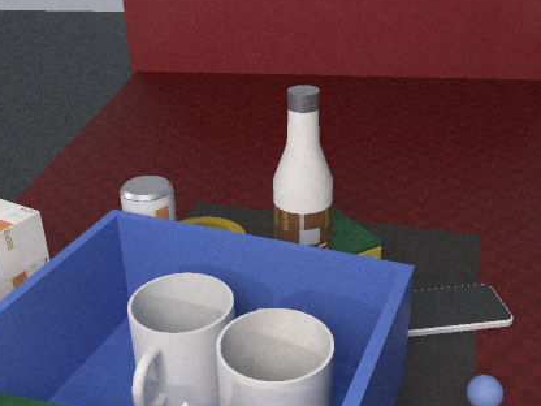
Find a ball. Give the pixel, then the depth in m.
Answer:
[484,393], 0.585 m

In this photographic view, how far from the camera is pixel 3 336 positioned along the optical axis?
55.1cm

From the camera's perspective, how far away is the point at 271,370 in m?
0.595

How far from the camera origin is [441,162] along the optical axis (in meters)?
1.063

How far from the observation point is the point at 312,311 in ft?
2.103

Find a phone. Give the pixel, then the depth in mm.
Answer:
(457, 310), 717 mm

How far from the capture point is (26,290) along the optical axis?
57.0 cm

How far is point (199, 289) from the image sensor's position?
637mm

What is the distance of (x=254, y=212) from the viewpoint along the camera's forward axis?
930mm

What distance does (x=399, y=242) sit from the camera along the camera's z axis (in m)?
0.855

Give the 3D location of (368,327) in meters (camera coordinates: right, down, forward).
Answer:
(0.089, 0.113, 0.625)
